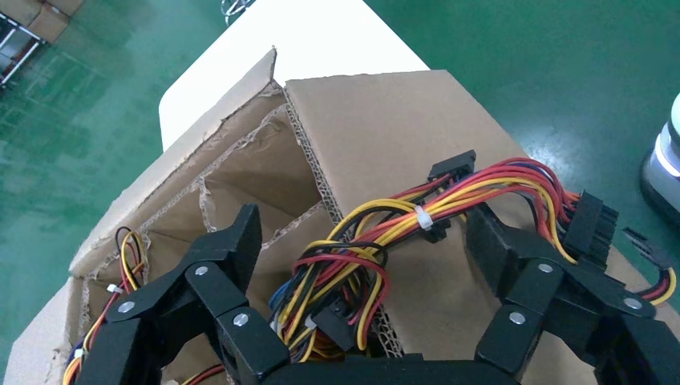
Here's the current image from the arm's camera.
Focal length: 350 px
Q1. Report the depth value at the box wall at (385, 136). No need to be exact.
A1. Roughly 202 mm

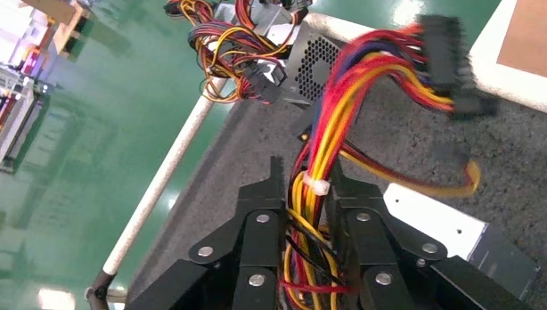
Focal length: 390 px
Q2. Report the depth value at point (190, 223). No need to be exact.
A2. Roughly 776 mm

